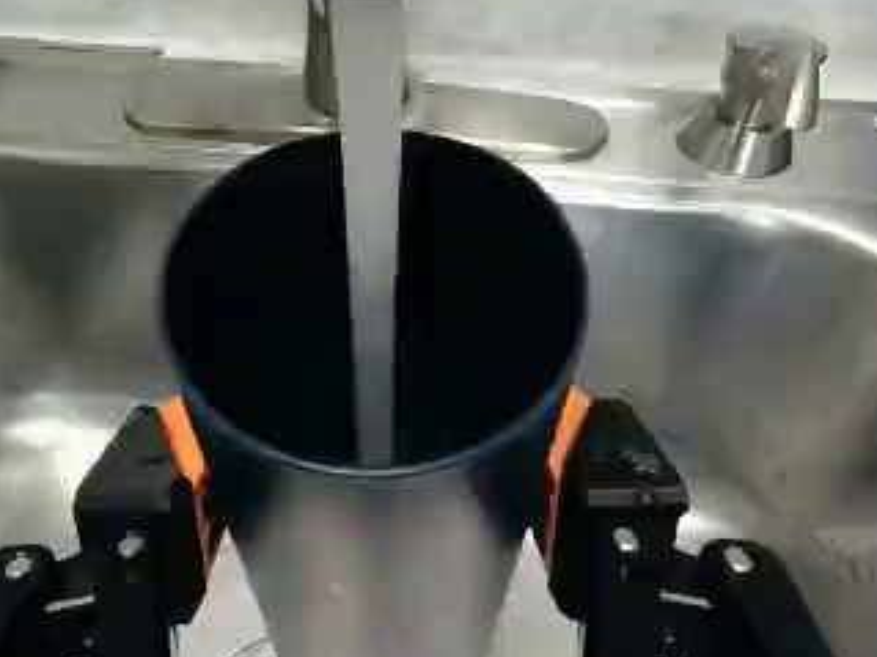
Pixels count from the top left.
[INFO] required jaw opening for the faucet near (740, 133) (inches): 1.8
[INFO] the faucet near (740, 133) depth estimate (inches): 12.6
